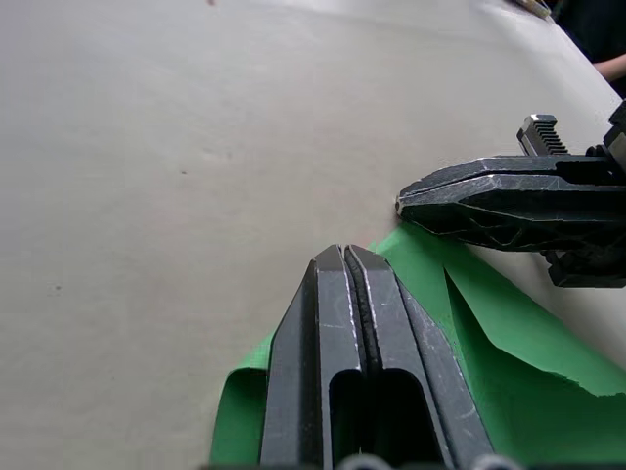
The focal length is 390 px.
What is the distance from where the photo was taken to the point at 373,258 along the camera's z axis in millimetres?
83

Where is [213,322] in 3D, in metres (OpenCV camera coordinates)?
(-0.023, 0.020, 0.089)

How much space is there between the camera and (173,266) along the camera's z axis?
92 millimetres

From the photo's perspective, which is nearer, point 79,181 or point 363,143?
point 79,181

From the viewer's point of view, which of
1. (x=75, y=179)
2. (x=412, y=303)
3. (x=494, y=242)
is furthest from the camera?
(x=494, y=242)

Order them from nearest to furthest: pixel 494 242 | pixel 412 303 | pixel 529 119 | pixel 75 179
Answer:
1. pixel 412 303
2. pixel 75 179
3. pixel 494 242
4. pixel 529 119

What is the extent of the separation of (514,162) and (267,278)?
0.088 metres

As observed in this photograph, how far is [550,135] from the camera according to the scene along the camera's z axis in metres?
0.162

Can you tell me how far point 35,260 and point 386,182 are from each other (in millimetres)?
109

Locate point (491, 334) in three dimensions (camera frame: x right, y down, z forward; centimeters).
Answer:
(5.1, 2.9, 11.0)

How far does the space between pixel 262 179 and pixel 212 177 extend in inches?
0.61

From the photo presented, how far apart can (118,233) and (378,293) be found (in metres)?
0.063

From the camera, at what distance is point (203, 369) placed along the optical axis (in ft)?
0.272

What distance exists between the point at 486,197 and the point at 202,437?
100mm

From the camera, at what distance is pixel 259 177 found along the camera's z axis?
0.120 m

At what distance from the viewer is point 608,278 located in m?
0.137

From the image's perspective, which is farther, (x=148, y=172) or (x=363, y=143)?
(x=363, y=143)

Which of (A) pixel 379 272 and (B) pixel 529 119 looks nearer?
(A) pixel 379 272

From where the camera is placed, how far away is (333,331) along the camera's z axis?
6.4cm

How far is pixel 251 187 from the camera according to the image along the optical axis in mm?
117

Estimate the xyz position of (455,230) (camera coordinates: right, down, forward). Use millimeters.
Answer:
(46, -1, 126)

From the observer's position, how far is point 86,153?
10.0cm
